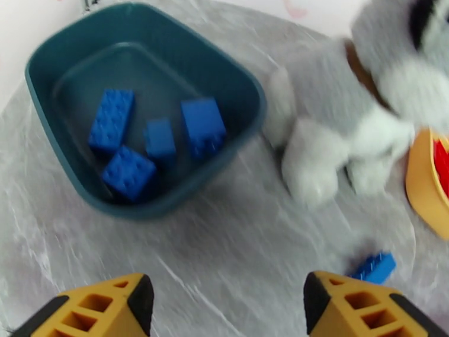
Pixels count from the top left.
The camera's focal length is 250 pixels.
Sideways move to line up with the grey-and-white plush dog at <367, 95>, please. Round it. 9 centimeters to the right
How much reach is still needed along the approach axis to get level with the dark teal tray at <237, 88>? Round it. approximately 16 centimeters
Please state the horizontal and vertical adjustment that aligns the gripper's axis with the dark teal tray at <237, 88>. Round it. 1 centimeter to the right, then 4 centimeters up
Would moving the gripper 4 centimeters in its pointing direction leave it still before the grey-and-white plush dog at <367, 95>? yes
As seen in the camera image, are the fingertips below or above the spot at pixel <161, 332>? above
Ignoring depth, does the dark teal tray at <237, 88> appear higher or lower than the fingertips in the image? higher
